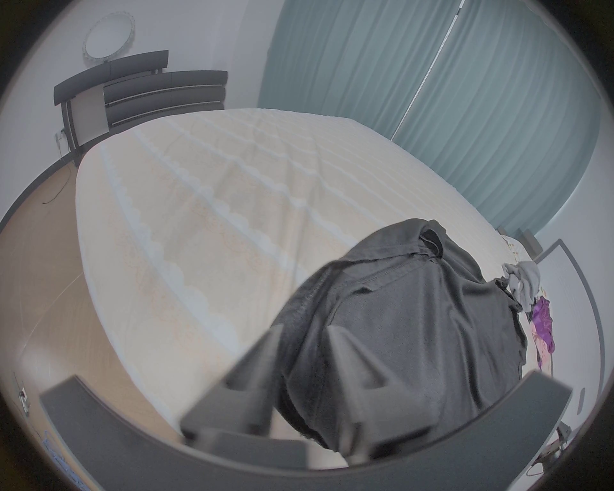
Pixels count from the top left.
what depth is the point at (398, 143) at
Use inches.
46.2 inches.
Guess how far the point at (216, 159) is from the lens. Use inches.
8.0 inches.
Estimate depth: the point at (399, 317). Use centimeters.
13.6 centimeters.
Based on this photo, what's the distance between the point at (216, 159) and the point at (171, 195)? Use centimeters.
9.3 centimeters.
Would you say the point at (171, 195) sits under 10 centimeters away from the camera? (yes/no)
No.
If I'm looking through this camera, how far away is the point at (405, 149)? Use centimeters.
117.3 centimeters.
